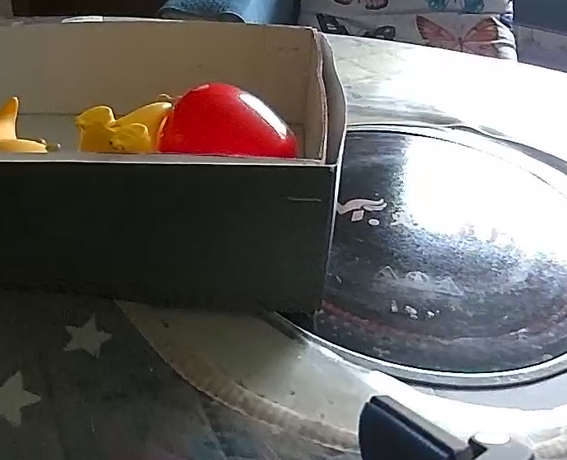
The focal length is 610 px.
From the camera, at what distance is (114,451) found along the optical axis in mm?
188

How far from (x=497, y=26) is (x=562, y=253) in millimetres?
1367

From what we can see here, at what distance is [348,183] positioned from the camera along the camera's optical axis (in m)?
0.356

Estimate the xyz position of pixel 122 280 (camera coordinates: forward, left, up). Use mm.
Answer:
(243, 65, -21)

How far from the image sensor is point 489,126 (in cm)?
44.0

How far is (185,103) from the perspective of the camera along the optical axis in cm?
24.2

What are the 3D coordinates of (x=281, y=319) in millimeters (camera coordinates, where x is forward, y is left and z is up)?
(253, 1, -37)

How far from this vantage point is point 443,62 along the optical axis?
0.561m

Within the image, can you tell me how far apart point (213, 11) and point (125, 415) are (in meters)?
1.187

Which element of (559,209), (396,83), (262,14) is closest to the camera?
(559,209)

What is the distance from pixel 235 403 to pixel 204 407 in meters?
0.011

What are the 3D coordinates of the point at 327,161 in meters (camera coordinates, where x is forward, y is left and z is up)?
(0.218, -0.016, 0.024)

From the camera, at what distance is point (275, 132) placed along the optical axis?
0.797ft

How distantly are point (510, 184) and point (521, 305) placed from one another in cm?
12.0

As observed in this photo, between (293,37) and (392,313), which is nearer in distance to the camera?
(392,313)

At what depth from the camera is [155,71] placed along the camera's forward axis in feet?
1.248

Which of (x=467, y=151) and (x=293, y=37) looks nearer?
(x=293, y=37)

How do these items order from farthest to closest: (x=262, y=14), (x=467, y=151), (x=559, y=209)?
(x=262, y=14) > (x=467, y=151) > (x=559, y=209)

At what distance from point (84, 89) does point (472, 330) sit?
0.939 ft

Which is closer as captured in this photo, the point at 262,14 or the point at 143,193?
the point at 143,193

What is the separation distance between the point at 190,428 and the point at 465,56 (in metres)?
0.506

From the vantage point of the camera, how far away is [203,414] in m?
0.205

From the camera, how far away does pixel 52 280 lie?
0.800 feet
